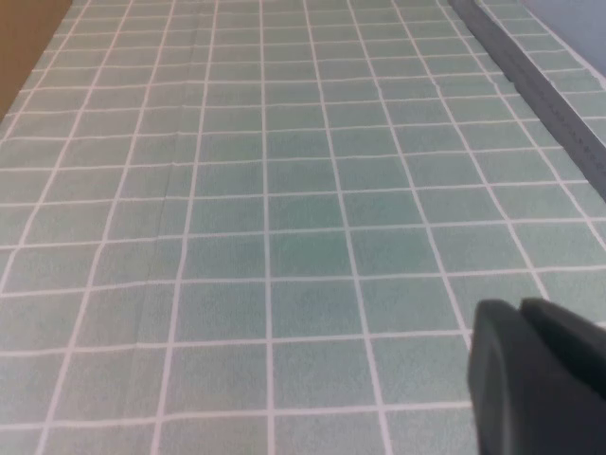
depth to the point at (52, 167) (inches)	15.4
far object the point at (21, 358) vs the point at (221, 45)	point at (221, 45)
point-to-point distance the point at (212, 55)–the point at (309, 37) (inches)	3.8
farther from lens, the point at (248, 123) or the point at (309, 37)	point at (309, 37)
